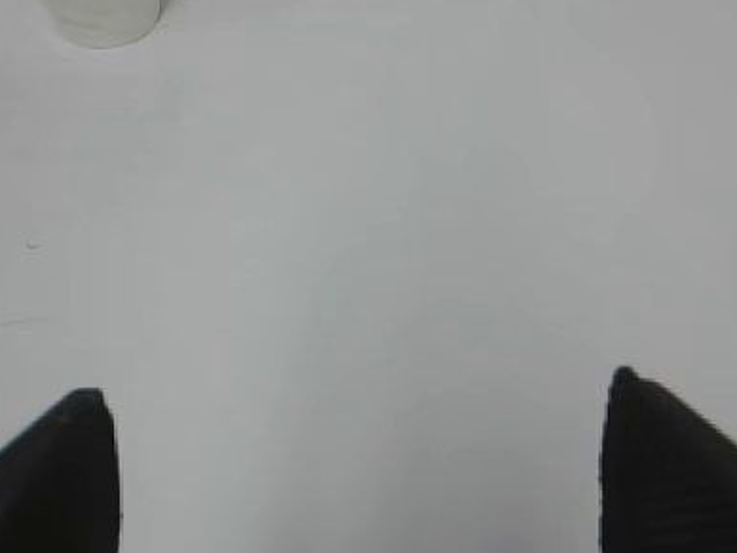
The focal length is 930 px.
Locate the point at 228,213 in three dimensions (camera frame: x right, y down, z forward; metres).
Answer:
(-0.059, -0.027, 0.395)

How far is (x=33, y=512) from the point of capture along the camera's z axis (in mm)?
92

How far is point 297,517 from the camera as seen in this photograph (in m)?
0.325

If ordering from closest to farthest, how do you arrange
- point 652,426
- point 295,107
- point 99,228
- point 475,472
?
point 652,426, point 475,472, point 99,228, point 295,107

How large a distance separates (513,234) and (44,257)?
7.65 inches

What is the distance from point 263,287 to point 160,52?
14.5 cm

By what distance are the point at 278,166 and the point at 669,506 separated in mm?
327

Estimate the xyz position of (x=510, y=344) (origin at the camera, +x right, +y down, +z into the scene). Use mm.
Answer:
(56, 27, 369)

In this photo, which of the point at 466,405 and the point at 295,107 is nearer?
the point at 466,405

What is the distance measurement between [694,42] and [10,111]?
337mm

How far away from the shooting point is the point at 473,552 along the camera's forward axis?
32.2 cm

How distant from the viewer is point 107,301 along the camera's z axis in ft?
1.205

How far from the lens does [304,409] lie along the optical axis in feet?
1.140

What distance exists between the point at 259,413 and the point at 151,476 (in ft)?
0.143

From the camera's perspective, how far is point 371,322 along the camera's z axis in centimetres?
37.0

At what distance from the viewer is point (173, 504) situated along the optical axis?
1.064ft

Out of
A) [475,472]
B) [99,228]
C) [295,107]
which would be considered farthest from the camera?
[295,107]

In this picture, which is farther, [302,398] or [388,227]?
[388,227]

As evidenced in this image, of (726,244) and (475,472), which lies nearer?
(475,472)

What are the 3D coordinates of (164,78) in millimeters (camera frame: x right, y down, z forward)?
(-96, -93, 436)

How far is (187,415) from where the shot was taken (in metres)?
0.343

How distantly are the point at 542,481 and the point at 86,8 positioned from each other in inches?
11.46

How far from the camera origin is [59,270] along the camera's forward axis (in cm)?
37.3
